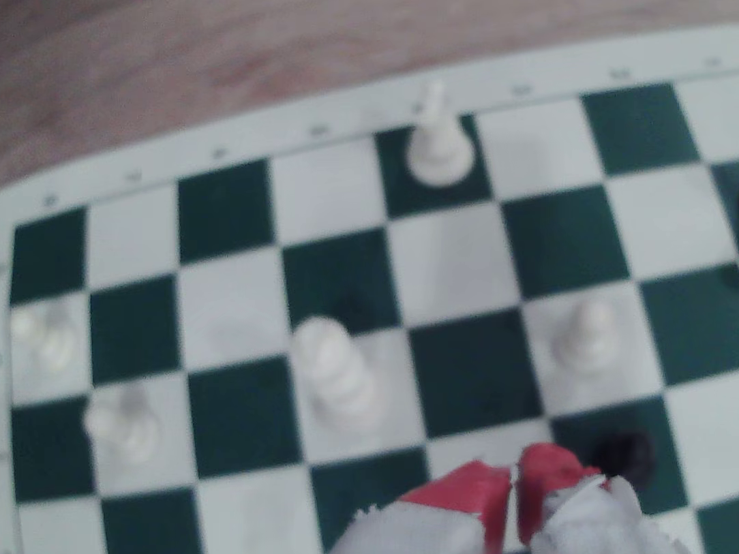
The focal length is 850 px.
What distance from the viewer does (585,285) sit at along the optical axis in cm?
26.3

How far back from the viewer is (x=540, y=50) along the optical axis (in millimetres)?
306

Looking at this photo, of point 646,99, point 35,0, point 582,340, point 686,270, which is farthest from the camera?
point 35,0

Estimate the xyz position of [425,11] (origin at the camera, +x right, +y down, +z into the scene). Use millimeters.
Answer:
(21, -107, 323)

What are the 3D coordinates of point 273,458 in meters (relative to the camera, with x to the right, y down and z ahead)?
(-0.030, 0.056, 0.257)

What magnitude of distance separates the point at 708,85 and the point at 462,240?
11.3cm

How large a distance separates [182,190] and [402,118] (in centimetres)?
8.5

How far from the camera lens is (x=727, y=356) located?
246 millimetres

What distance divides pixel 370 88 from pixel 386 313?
9.1 cm

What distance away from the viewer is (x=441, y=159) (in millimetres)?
276

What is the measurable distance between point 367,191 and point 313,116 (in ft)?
0.134

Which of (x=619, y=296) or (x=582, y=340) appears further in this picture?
(x=619, y=296)

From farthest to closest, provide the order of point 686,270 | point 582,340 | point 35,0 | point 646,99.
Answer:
point 35,0 → point 646,99 → point 686,270 → point 582,340

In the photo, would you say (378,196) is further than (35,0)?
No

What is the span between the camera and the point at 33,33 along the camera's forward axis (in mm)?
360

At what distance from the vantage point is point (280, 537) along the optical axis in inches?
9.70

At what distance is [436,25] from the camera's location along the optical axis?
318 millimetres

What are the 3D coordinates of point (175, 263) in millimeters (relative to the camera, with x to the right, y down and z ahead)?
(-69, -5, 292)

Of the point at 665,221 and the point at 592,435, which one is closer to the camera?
the point at 592,435

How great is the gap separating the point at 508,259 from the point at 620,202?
0.144 feet

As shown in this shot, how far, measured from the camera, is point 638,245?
26.6 cm

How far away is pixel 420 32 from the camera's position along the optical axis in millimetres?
318

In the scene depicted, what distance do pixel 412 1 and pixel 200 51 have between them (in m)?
0.090
